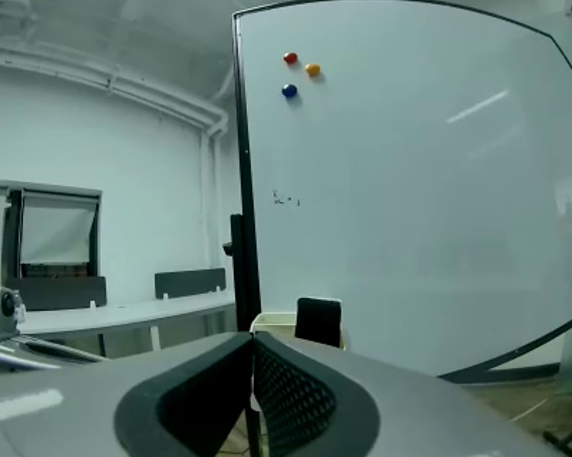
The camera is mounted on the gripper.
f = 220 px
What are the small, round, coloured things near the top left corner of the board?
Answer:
Three magnets
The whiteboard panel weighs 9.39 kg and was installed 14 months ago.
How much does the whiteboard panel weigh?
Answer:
9.39 kg
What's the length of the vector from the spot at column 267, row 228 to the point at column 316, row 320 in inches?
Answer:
Roughly 7 inches
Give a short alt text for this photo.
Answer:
Gripper's view of a room with a large whiteboard
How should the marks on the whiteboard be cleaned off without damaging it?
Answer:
Wipe them gently with a soft, dry cloth and avoid scratching the surface.
